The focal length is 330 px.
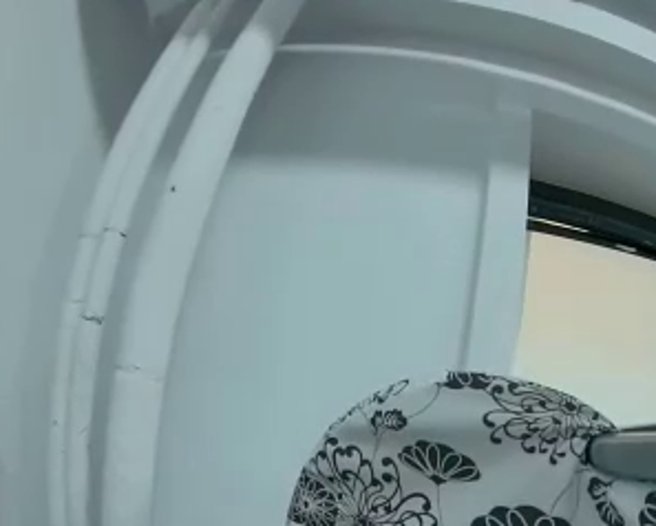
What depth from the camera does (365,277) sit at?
2.252 ft

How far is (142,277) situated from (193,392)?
11.79 inches

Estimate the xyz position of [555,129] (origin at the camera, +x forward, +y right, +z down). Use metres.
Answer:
(0.749, 0.552, -0.379)

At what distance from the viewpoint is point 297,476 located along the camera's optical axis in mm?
580

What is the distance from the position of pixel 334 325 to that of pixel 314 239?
193 mm

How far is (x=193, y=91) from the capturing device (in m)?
0.70

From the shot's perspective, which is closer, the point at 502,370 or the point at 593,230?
the point at 502,370

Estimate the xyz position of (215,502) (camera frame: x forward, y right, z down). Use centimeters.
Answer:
(59.8, -27.0, 49.6)

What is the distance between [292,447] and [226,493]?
0.19 meters

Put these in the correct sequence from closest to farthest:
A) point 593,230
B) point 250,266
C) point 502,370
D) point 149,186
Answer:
point 502,370, point 149,186, point 250,266, point 593,230

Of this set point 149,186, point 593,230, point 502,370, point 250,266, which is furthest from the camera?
point 593,230

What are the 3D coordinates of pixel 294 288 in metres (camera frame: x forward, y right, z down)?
(0.712, -0.070, 0.052)

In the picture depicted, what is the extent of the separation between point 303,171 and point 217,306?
358 mm

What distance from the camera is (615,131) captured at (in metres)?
0.68

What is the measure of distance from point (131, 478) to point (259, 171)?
0.69 meters

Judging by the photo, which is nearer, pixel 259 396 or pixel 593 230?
pixel 259 396

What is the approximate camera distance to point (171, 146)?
0.65 m

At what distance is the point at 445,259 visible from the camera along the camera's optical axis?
0.66 m

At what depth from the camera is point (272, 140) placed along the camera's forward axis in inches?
33.67

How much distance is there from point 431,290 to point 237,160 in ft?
1.86

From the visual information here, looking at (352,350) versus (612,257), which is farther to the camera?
(612,257)

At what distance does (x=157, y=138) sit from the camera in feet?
2.15

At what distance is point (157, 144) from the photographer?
2.142ft
